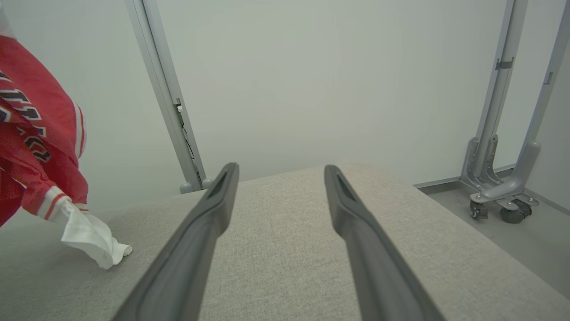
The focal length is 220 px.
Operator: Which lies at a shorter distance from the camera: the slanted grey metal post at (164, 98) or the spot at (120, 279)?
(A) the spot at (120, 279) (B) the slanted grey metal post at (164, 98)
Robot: A
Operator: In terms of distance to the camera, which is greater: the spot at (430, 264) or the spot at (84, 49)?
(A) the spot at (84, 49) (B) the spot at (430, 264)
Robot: A
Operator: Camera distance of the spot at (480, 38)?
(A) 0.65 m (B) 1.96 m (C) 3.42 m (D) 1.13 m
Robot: A
